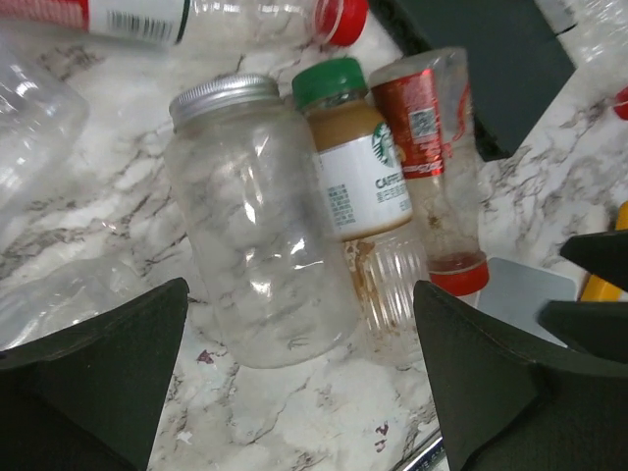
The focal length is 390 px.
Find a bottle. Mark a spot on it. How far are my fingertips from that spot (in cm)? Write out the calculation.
Where the fingertips would meet: at (299, 289), depth ≈ 14.9 cm
Bottle: at (369, 205), depth ≈ 19.9 cm
Ahead = object depth - fingertip depth = 19.9 - 14.9 = 5.0 cm
Right of the fingertips ≈ 3.4 cm
Down from the fingertips ≈ -3.7 cm
Total distance = sqrt(ahead^2 + right^2 + down^2) = sqrt(5.0^2 + 3.4^2 + (-3.7)^2) = 7.1 cm
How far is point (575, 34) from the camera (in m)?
0.284
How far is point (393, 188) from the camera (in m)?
0.203
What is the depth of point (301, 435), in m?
0.245
